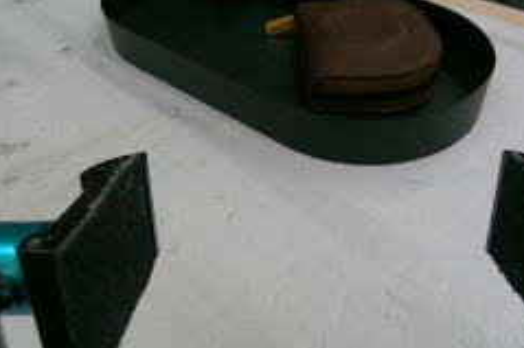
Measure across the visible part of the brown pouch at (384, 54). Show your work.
Real size ≈ 8.3 cm
Endpoints: (301, 54), (439, 54)
Apparent size = 439 − 301 = 138 px
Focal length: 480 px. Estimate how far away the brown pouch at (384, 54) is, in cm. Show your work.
Depth = focal length × real size / apparent size = 480 × 8.3 / 138 = 28.9 cm
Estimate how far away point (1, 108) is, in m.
0.308
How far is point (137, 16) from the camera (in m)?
0.391
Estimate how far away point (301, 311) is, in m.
0.198
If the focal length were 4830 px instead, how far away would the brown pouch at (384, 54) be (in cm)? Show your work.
Depth = focal length × real size / apparent size = 4830 × 8.3 / 138 = 290.5 cm
